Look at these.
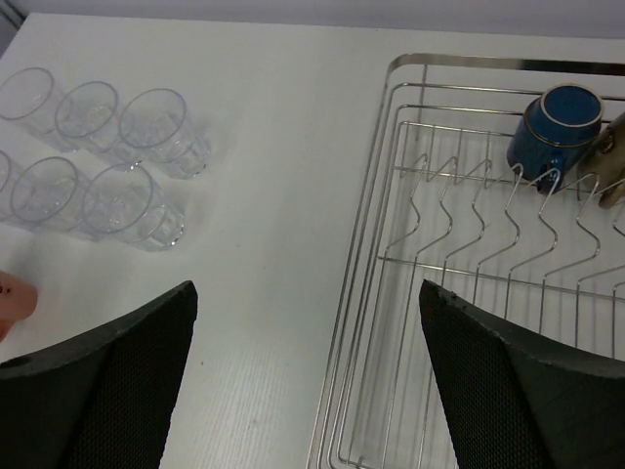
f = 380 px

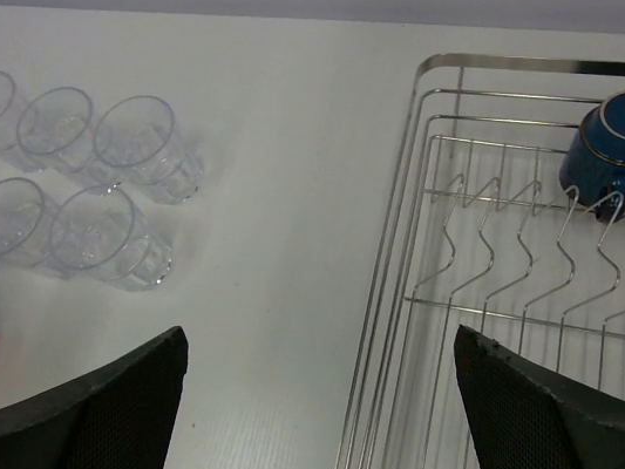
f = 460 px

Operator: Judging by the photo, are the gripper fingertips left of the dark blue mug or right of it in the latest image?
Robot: Left.
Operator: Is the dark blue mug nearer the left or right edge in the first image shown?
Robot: Right.
